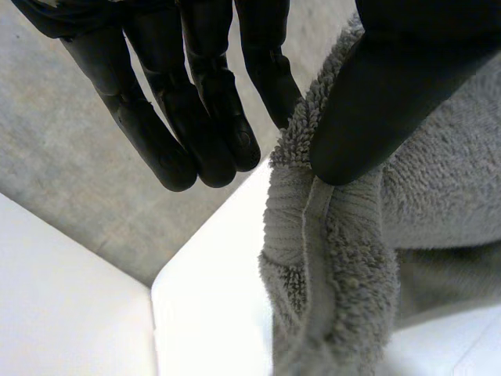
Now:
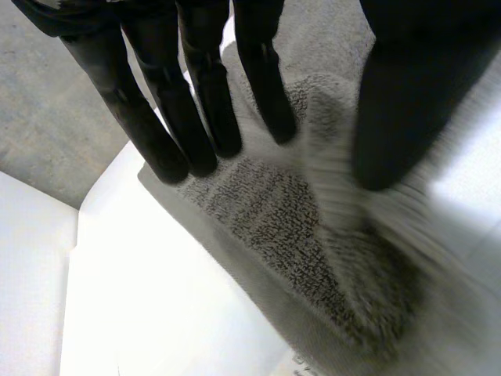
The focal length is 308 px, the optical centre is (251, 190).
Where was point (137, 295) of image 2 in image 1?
out of view
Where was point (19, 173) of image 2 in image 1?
[112, 258]
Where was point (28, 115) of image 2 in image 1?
[126, 216]
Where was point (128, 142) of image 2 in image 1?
[193, 236]
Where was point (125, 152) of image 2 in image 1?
[191, 245]
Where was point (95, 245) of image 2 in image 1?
[178, 330]
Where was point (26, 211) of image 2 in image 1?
[121, 293]
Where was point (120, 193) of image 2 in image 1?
[194, 286]
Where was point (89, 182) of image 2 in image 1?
[159, 266]
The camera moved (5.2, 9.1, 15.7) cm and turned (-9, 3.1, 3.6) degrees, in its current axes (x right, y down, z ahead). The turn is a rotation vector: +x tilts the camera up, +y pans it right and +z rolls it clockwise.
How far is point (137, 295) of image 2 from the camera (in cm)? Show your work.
Match in image 1: out of view, so can't triangulate
Estimated depth ≈ 24.4 cm
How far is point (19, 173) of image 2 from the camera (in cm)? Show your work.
Match in image 1: (112, 258)
Lens distortion: small
Without the rotation = (112, 258) rotated by (9, -3.1, -3.6) degrees = (98, 219)
Shift in x = 98 - 19 = 79 px
Pixels from centre = 98 - 251 = -153 px
Depth = (focal length × move right - pixels from centre × move ahead) / shift = (308 × 5.2 - (-153) × 15.7) / 79 = (1601.6 - (-2402.1)) / 79 = 4003.7 / 79 = 50.7 cm
